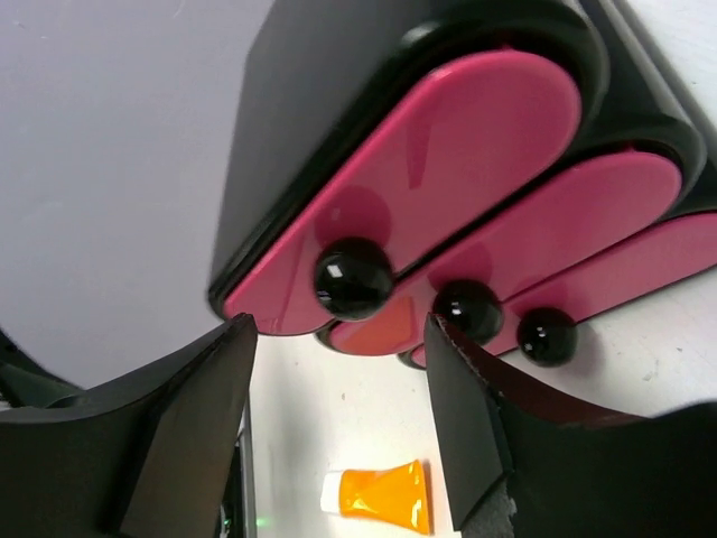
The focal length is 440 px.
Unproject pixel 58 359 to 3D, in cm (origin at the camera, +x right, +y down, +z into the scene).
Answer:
(-48.3, 13.4, 69.8)

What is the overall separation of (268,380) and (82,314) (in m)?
0.316

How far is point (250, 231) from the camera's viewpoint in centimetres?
16.6

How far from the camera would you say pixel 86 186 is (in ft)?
1.744

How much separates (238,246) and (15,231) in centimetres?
53.8

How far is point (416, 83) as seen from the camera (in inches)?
4.29

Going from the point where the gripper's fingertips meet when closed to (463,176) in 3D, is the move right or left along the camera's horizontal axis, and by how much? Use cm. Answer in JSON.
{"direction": "right", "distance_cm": 3.8}

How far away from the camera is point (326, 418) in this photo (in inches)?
17.03

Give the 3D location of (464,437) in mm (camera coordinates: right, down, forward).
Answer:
(24, 36, 98)

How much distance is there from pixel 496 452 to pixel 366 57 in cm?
9.9

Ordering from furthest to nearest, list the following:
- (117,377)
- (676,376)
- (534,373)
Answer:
(117,377), (534,373), (676,376)

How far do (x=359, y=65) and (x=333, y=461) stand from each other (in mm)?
365

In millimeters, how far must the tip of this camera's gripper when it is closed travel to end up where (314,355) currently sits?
353

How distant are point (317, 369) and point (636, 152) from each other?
0.392 metres

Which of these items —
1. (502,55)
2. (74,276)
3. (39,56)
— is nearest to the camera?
(502,55)

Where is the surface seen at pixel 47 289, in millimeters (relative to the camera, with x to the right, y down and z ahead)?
(-439, 20, 611)

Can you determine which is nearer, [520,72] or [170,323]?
[520,72]

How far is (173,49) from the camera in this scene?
1.504 ft

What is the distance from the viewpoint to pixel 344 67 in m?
0.128

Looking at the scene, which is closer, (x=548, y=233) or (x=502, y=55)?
(x=502, y=55)

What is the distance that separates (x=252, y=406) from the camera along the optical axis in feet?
1.985

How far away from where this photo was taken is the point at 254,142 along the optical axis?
0.200 meters

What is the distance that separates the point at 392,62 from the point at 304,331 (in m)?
0.145

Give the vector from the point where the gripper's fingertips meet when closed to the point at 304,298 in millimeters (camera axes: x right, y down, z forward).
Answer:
(-18, -7, 44)

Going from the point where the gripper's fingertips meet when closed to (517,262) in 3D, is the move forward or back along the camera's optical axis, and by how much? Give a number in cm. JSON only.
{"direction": "forward", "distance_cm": 2.8}

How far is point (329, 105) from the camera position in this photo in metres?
0.129

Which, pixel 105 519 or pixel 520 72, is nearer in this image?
pixel 105 519
